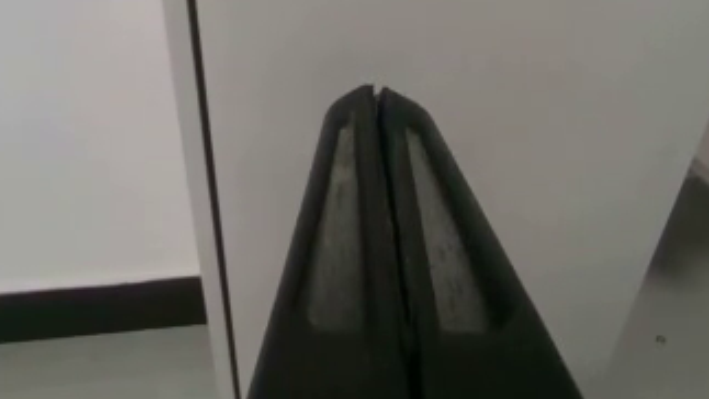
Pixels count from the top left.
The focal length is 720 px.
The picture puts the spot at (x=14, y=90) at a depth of 56 cm.
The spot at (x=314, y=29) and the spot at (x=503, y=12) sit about 7 cm from each other.
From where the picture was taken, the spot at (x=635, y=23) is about 28 cm away.
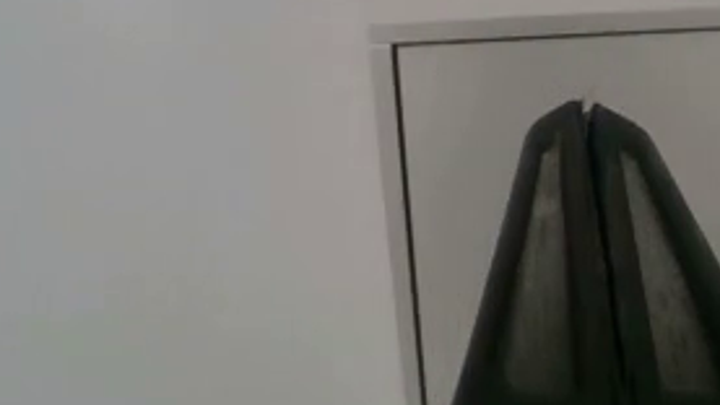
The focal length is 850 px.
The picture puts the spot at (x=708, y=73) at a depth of 34 cm.
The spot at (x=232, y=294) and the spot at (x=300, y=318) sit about 7 cm from each other.
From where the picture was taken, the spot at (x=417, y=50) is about 33 cm away.
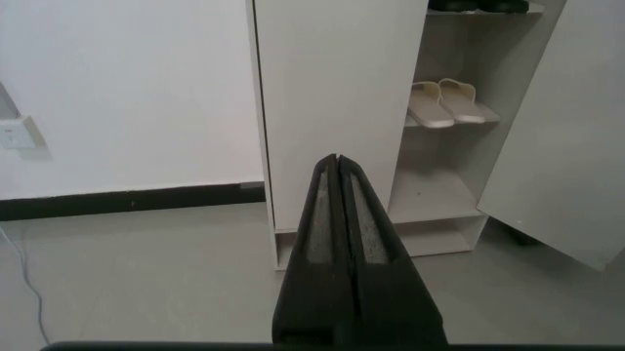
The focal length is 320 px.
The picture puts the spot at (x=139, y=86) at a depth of 71 cm.
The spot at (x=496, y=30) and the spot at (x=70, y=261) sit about 110 cm from each other.
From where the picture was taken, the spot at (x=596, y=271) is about 79 cm away.
